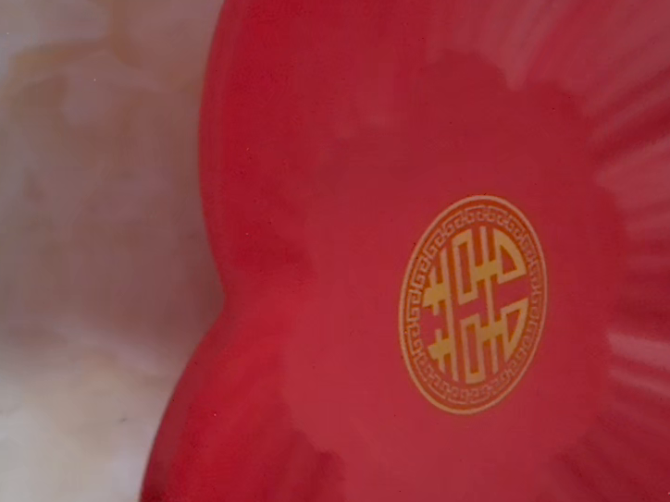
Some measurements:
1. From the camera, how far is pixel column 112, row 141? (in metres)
0.125
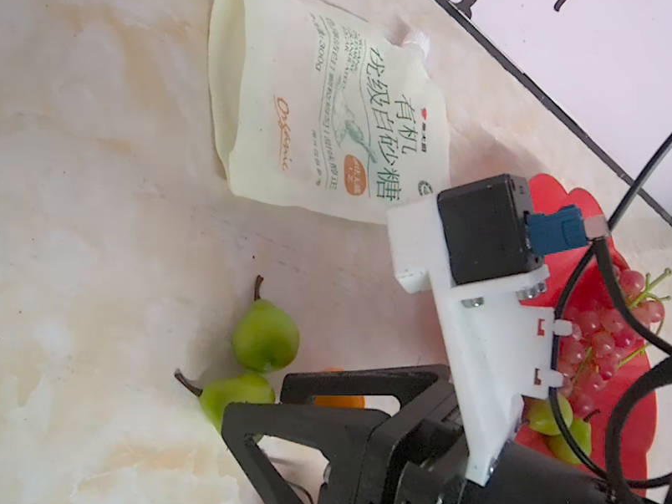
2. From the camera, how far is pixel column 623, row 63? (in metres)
0.605
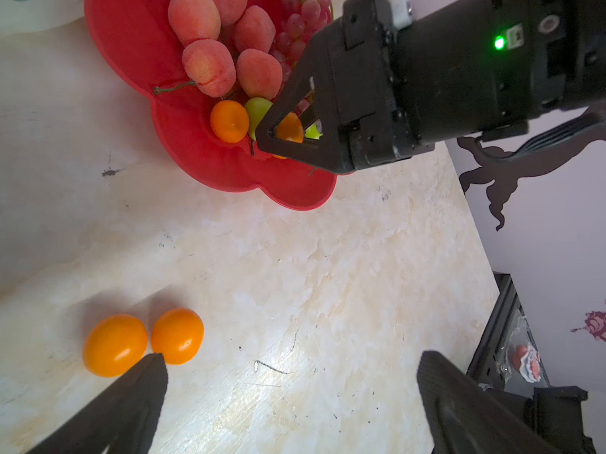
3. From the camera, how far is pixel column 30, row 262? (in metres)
0.149
